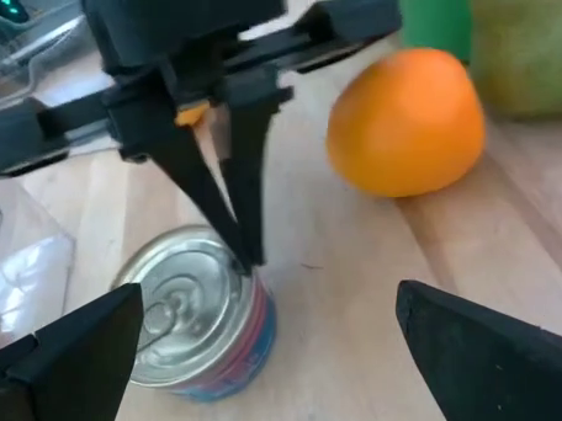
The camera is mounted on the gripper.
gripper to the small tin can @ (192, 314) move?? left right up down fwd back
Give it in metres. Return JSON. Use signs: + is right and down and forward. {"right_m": -0.028, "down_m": 0.044, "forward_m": 0.060}
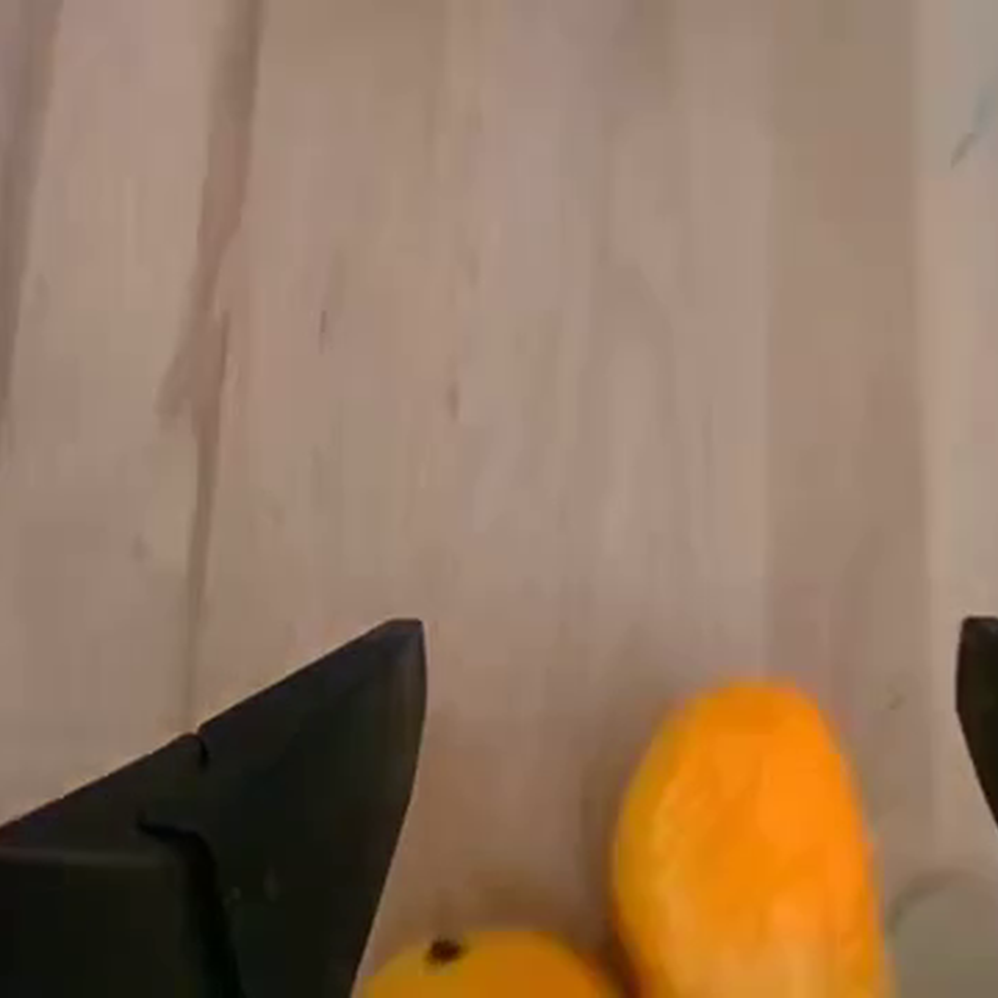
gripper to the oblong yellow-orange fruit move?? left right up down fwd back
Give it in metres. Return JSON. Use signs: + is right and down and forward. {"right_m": 0.019, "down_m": 0.069, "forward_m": 0.050}
